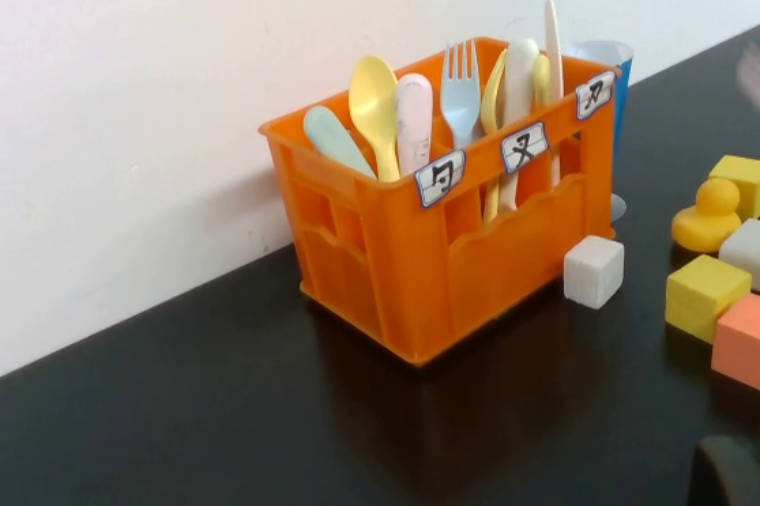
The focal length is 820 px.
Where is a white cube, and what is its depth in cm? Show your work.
Pixel: (594, 263)
Endpoints: (593, 235), (593, 308)
Apparent size = 308 - 235 = 73 px
Real size: about 5.0 cm
Distance = focal length * real size / apparent size = 820 * 5.0 / 73 = 56.2 cm
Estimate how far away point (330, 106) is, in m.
0.55
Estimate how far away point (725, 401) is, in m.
0.46
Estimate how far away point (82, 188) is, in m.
0.56
